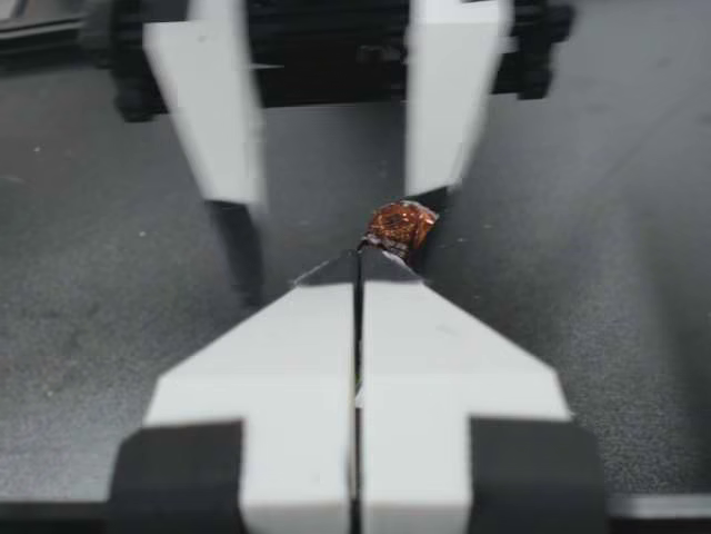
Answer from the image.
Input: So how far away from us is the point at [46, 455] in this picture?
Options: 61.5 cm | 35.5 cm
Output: 35.5 cm
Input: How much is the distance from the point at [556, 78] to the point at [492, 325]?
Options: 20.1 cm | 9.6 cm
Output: 20.1 cm
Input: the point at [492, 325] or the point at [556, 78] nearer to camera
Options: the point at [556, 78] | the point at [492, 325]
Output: the point at [492, 325]
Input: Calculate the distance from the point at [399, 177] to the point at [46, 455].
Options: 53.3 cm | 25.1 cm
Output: 25.1 cm
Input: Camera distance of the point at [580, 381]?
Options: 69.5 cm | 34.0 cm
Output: 34.0 cm
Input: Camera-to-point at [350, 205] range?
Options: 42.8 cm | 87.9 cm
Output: 42.8 cm
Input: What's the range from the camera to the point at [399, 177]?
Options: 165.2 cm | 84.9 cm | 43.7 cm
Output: 43.7 cm
